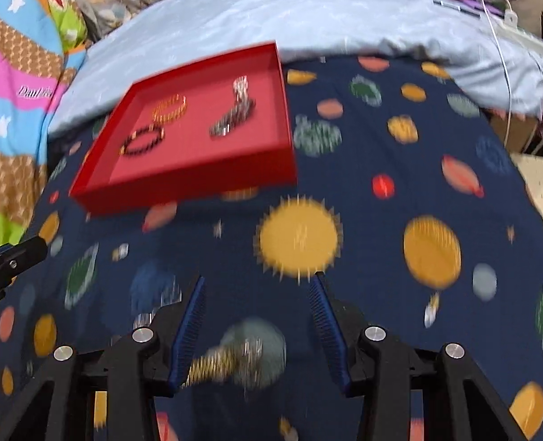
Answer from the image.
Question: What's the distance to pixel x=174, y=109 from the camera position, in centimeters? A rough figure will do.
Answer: In camera coordinates, pixel x=174, y=109 has a depth of 37 centimeters.

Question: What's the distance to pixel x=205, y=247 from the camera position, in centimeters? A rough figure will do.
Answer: In camera coordinates, pixel x=205, y=247 has a depth of 23 centimeters.

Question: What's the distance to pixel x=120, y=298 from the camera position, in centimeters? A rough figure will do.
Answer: In camera coordinates, pixel x=120, y=298 has a depth of 22 centimeters.

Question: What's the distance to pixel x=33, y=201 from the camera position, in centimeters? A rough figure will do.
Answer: In camera coordinates, pixel x=33, y=201 has a depth of 36 centimeters.

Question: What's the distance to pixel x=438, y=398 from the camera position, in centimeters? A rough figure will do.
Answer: In camera coordinates, pixel x=438, y=398 has a depth of 6 centimeters.

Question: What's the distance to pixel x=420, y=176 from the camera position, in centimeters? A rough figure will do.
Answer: In camera coordinates, pixel x=420, y=176 has a depth of 23 centimeters.

